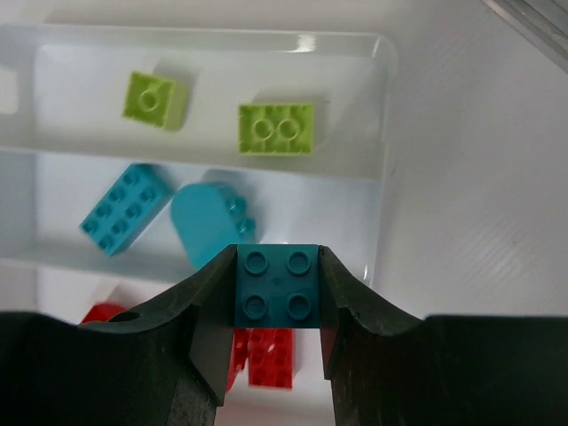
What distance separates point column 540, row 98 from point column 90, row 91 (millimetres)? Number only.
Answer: 305
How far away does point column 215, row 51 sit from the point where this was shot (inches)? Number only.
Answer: 9
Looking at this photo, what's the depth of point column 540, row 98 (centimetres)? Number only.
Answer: 21
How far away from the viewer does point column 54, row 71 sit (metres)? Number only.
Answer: 0.25
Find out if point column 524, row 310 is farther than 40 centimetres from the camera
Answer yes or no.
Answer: no
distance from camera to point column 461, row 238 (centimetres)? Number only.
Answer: 23
